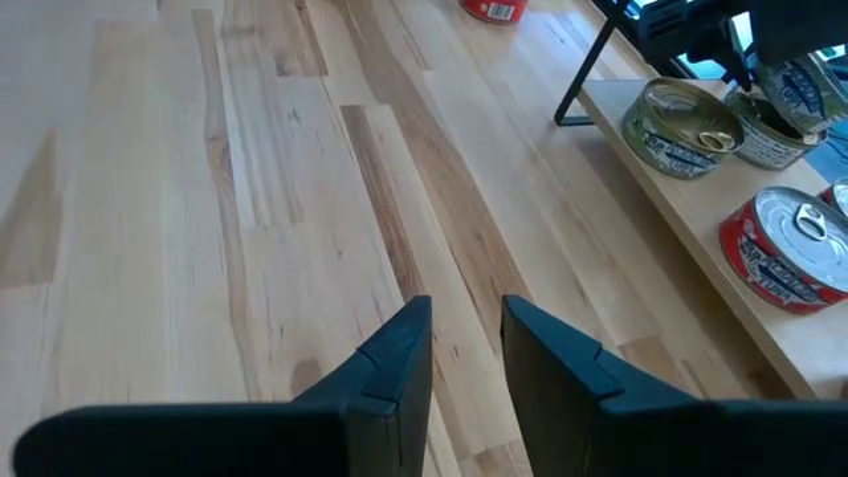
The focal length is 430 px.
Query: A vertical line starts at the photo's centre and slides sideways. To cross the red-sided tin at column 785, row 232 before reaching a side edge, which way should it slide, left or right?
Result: right
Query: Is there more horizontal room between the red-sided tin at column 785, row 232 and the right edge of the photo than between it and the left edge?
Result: no
